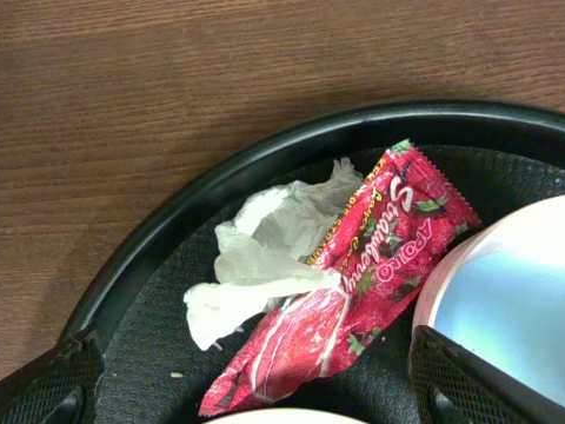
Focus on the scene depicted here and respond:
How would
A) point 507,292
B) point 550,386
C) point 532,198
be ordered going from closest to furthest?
point 550,386 → point 507,292 → point 532,198

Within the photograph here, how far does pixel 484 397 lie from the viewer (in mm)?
68

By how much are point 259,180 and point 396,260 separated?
0.229ft

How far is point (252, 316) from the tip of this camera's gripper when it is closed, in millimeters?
71

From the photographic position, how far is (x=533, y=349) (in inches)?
4.90

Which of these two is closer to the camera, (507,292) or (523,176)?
(507,292)

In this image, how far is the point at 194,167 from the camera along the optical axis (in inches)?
7.49

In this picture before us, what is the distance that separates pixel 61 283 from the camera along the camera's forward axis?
0.605ft

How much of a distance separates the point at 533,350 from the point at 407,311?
0.058 meters

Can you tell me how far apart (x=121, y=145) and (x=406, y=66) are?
0.491 ft

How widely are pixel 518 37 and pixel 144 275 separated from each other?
217 mm

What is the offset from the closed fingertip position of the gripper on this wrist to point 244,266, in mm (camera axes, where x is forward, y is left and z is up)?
(54, 8, 13)

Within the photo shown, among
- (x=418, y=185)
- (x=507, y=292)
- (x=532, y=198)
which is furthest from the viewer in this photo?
(x=532, y=198)

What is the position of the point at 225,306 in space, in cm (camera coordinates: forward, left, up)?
(14.5, 2.2, -3.6)

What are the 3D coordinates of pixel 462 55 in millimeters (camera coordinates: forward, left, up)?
(196, -89, 78)

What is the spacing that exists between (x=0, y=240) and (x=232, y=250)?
5.01 inches

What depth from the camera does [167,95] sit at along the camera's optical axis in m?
0.193

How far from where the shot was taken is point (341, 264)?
0.159 m

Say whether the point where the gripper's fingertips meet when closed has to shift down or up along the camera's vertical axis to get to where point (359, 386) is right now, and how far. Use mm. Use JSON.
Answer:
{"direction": "down", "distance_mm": 47}

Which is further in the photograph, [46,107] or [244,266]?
[46,107]

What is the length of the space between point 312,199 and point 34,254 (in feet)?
0.467

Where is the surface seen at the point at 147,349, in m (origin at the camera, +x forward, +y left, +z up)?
(0.177, 0.064, -0.065)

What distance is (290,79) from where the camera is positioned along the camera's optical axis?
0.194 meters

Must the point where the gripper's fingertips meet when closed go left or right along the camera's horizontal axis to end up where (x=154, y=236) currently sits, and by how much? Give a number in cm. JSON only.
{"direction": "left", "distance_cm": 4.9}

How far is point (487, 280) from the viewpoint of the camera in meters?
0.144

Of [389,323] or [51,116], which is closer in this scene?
[389,323]

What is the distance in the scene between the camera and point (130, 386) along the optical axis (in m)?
0.175
